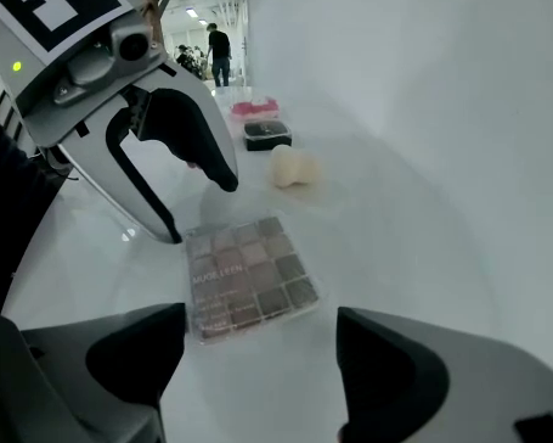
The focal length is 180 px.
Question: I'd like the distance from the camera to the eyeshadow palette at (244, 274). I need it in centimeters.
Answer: 12.5 cm

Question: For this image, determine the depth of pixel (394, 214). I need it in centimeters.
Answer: 16.3 cm

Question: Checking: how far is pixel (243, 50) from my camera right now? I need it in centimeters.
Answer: 222.6 cm

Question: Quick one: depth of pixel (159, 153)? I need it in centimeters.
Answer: 23.5 cm

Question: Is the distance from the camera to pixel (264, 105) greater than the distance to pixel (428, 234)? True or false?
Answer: true

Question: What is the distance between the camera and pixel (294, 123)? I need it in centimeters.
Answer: 29.7 cm

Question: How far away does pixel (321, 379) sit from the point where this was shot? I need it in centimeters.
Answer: 8.5 cm

